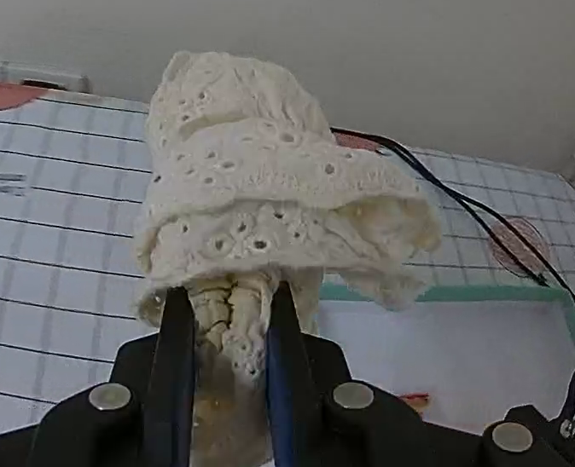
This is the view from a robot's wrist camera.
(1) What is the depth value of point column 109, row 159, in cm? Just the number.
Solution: 35.5
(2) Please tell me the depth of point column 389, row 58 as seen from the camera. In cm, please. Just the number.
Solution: 48.1
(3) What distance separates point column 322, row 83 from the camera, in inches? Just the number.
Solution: 19.7
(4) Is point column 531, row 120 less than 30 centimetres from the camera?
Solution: No
